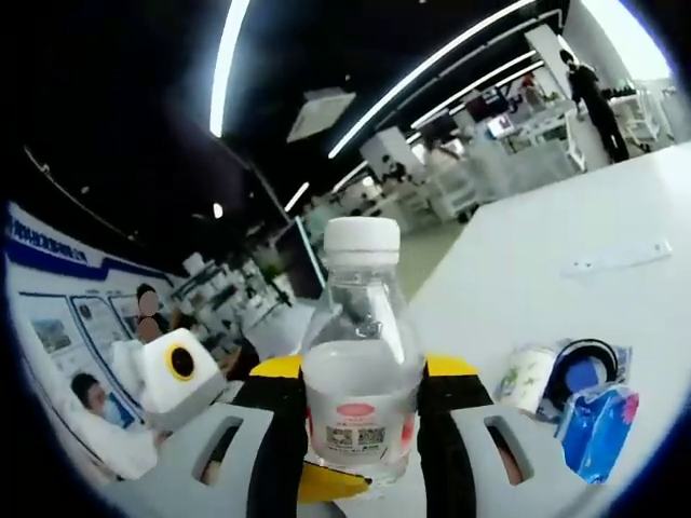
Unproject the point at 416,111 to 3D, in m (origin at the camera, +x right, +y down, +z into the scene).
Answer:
(1.260, -3.051, 4.161)

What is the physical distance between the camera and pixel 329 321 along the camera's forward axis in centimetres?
8.8

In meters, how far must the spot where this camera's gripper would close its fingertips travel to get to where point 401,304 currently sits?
0.049

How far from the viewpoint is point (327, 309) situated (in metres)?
0.092

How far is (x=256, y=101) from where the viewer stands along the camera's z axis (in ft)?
7.038

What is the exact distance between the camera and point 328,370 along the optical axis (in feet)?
0.255

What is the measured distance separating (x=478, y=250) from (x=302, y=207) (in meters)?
4.667

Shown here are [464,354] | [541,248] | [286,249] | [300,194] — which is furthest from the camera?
[300,194]

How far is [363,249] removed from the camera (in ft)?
0.288

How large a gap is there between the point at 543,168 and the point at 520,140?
251.1cm

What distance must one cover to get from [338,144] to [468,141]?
2.692 meters

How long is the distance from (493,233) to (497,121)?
2918mm

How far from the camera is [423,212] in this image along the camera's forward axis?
3932 mm

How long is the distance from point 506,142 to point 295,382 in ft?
12.063

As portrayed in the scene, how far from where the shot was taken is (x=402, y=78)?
316.8cm

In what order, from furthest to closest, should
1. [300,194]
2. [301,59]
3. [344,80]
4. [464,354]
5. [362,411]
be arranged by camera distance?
[300,194] > [344,80] > [301,59] > [464,354] > [362,411]

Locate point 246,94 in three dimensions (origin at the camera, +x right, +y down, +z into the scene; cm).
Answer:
(-127.4, -181.2, 192.2)

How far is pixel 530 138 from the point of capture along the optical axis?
2.223 meters

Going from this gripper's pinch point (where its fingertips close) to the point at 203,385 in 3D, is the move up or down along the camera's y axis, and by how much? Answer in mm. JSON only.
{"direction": "down", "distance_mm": 42}

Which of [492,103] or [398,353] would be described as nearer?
[398,353]

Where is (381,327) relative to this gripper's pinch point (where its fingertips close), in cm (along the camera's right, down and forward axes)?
(-0.2, -2.7, -4.5)

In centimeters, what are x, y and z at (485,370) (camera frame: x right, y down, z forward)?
(21.7, 20.2, 30.7)

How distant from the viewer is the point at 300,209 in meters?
4.948

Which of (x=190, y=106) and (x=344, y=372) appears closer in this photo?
(x=344, y=372)

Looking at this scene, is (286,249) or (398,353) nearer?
(398,353)

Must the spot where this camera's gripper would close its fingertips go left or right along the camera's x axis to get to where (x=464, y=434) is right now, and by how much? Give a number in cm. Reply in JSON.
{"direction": "right", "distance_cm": 1.9}

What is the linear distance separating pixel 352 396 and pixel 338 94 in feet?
11.505
